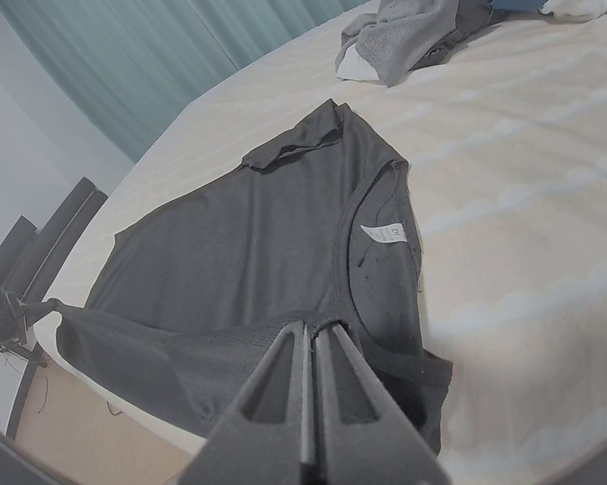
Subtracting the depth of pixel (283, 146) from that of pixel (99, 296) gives 10 cm.
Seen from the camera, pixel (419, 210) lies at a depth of 20 cm.
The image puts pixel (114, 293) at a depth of 39 cm.
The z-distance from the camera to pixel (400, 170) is 23 cm.
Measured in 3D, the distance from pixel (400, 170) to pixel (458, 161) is 5 cm.
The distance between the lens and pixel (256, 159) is 34 cm.
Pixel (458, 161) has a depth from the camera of 20 cm.
